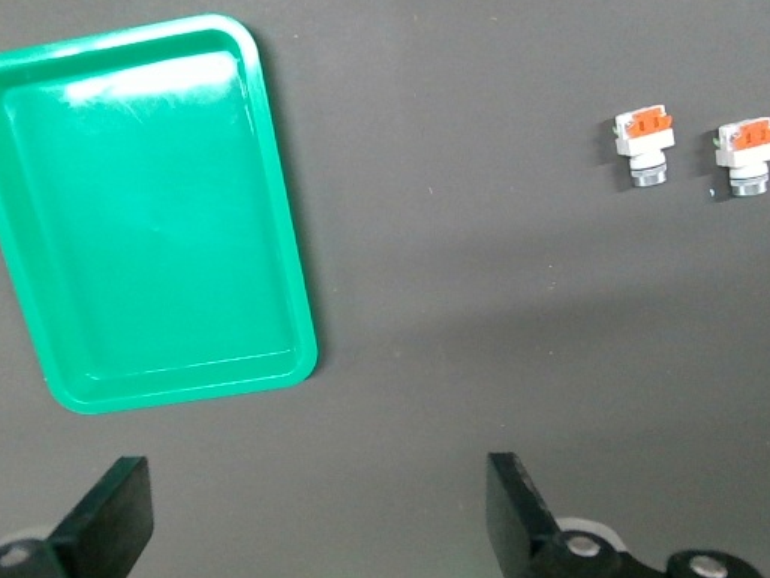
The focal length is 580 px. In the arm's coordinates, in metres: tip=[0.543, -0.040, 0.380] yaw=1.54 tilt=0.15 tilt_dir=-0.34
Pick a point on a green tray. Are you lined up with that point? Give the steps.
Green tray: at (123, 146)
Going straight down, the gripper lands at: (364, 246)
Offset right in the image ≈ -0.215 m
Offset up in the image ≈ 0.095 m
Image right, in the arm's axes = (cos(yaw), sin(yaw)) = (cos(1.54), sin(1.54)) = (0.031, 1.000)
Image up, in the arm's axes = (-sin(yaw), cos(yaw)) = (-1.000, 0.031)
Move = offset right × image right + offset up × image up = -0.215 × (0.031, 1.000) + 0.095 × (-1.000, 0.031) = (-0.102, -0.212) m
Target = tip + move = (0.543, -0.040) + (-0.102, -0.212) = (0.441, -0.252) m
Length of the move = √((-0.102)² + (-0.212)²) = 0.235 m
Lined up (within 0.02 m)? 0.235 ≥ 0.02, so no
